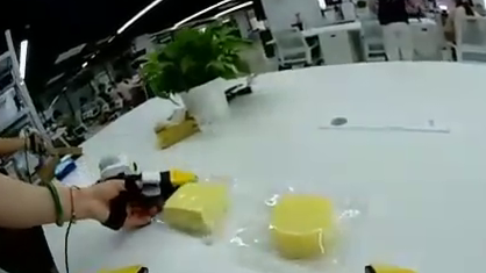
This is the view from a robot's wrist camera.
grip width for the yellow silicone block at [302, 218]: 7.6 centimetres
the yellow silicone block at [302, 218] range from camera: 27.5 centimetres
